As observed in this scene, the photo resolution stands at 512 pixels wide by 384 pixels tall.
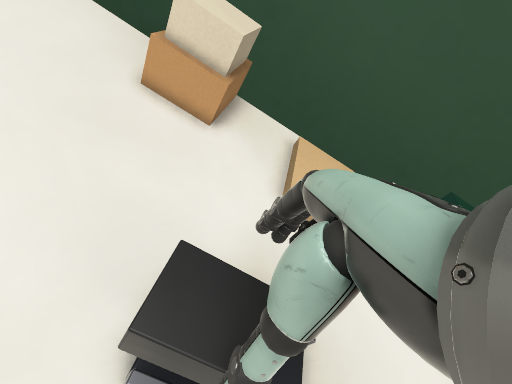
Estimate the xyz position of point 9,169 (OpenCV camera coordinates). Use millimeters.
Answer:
(-279, -25, 280)

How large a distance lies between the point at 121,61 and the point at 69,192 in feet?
1.175

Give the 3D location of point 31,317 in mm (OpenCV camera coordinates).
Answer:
(-194, 108, 214)

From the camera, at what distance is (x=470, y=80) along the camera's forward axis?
2.835ft

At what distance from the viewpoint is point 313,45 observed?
90.2cm

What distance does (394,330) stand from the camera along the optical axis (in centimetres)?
6.4

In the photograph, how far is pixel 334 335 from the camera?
354mm

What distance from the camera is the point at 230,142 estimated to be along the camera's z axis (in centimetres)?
53.0

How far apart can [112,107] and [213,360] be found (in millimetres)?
420

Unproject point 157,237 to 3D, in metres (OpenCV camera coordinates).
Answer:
(-0.126, 0.058, 0.316)

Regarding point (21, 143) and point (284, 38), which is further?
point (284, 38)

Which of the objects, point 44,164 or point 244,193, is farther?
point 244,193

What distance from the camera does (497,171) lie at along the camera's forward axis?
103.3 cm

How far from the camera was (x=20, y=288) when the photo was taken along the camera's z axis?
222mm

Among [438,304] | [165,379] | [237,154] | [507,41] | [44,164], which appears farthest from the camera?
[507,41]

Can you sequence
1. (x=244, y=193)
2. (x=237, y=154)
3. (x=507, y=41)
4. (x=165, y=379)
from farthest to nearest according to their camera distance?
1. (x=507, y=41)
2. (x=237, y=154)
3. (x=244, y=193)
4. (x=165, y=379)

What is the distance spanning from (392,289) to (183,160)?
1.332ft

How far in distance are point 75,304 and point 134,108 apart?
1.108 feet

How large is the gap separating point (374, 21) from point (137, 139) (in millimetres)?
867

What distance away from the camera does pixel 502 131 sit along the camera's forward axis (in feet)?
3.081

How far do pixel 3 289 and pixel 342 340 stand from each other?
39.3 cm

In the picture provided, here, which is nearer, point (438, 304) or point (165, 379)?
point (438, 304)

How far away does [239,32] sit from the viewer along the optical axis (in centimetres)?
43.0
